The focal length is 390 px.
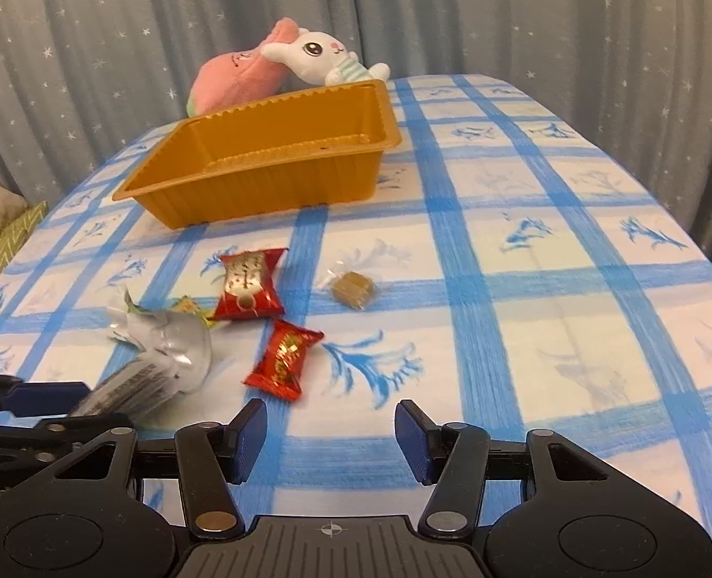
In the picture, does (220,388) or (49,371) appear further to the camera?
(49,371)

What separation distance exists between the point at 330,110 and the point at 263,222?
193mm

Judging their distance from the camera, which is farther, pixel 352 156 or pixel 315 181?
pixel 315 181

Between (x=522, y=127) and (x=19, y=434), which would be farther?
(x=522, y=127)

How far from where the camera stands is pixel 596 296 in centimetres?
22.1

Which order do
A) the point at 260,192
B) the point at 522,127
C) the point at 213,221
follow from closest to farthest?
the point at 260,192 < the point at 213,221 < the point at 522,127

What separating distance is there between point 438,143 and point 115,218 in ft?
1.324

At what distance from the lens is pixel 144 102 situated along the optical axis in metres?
0.786

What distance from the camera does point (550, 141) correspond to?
15.88 inches

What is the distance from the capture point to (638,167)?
871 mm

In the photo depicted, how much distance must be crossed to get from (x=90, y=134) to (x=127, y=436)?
1.087 m

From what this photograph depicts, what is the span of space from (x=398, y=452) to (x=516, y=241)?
18.2 centimetres

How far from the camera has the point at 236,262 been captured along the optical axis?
0.819 ft

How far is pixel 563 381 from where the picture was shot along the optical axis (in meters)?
0.181

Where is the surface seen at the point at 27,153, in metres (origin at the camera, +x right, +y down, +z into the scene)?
(-0.982, -0.436, 0.830)

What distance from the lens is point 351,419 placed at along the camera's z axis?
18.6 cm

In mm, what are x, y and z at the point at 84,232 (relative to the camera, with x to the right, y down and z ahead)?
(-345, -78, 415)

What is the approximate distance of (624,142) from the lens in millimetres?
856

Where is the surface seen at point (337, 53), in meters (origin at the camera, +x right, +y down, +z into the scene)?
(-0.022, -0.361, 0.525)

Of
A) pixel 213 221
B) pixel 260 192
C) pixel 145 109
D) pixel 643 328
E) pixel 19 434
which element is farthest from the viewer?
pixel 145 109

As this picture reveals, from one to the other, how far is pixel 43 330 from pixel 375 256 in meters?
0.306

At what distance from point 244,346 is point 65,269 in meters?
0.289

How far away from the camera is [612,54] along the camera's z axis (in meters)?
0.705
